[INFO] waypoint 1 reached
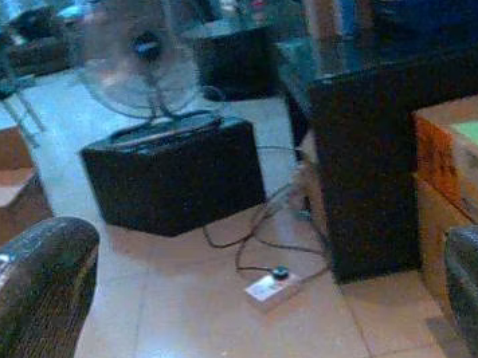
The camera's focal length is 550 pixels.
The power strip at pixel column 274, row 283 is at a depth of 128.8 cm.
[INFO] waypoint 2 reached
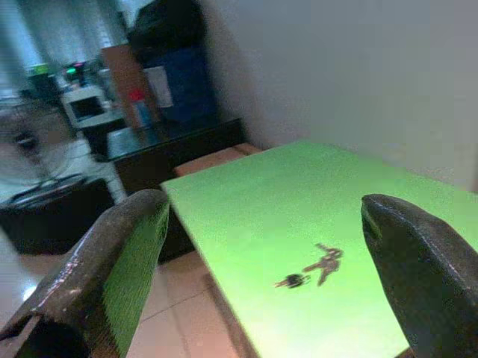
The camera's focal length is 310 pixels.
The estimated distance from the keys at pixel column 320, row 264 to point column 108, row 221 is 40.2 cm.
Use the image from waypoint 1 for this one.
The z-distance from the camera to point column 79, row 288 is 9.0 cm.
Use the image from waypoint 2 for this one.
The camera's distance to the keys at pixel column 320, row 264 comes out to 43.3 cm.
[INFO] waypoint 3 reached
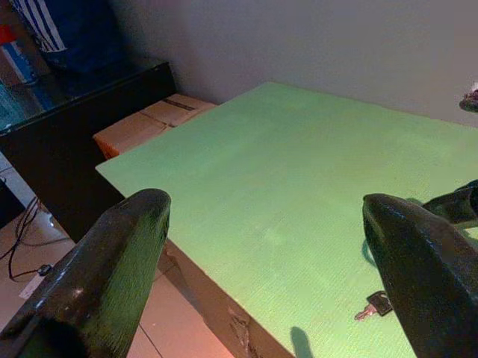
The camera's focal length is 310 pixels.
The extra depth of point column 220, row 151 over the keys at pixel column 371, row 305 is 22.8 cm.
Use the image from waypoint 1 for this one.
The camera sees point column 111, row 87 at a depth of 158.9 cm.
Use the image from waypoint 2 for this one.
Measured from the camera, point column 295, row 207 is 57.0 cm away.
